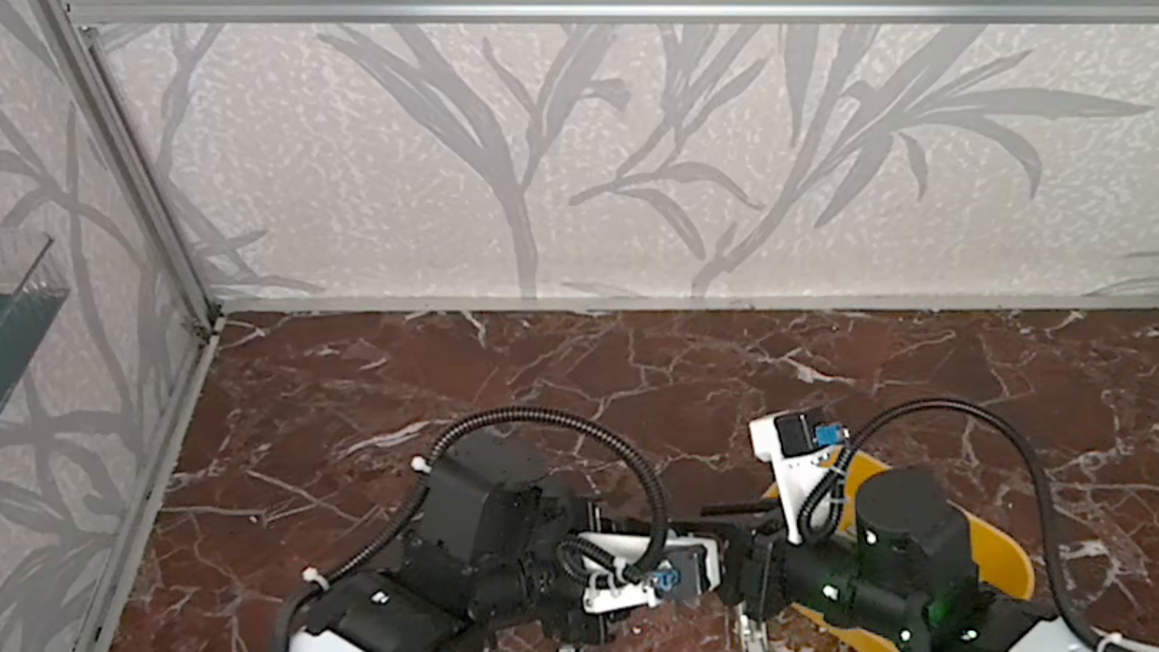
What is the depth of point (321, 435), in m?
1.12
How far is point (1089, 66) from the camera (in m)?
1.05
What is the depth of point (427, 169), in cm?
113.6
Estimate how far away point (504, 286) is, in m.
1.26
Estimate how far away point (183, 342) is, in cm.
125.1
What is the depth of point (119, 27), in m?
0.99
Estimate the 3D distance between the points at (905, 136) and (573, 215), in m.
0.37
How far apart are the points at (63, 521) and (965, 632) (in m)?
0.84
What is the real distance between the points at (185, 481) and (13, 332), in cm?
38.3
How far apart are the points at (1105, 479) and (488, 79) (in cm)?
75.1
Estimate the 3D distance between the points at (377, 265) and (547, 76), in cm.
33.4
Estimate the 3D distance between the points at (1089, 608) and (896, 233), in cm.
46.6
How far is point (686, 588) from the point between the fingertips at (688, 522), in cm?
17.0
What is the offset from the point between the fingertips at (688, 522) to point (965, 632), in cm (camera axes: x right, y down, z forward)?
17.1, 5.2, -15.6
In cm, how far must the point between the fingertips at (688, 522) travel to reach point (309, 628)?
33.5
